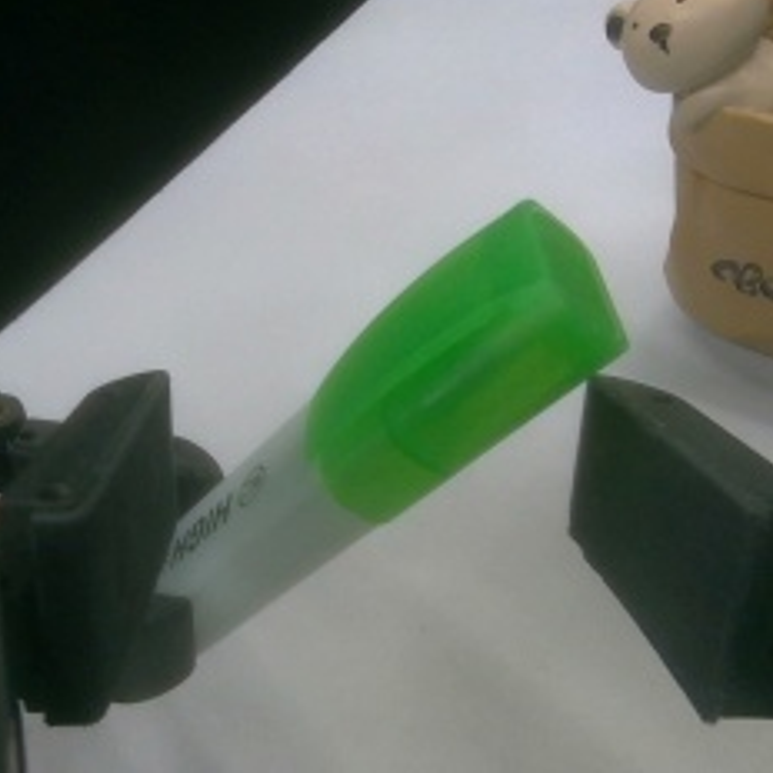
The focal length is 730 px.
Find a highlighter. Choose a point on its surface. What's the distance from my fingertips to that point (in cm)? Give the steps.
Where the fingertips would meet: pixel (366, 416), depth ≈ 11.2 cm
Highlighter: pixel (498, 331), depth ≈ 6.4 cm
Ahead = object depth − fingertip depth = 6.4 − 11.2 = -4.8 cm
Right of the fingertips ≈ 0.8 cm
Down from the fingertips ≈ -1.0 cm
Distance = √(ahead² + right² + down²) = √((-4.8)² + 0.8² + (-1.0)²) = 5.0 cm
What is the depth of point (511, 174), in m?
0.308
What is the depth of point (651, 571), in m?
0.081
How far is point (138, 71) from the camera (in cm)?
74.4
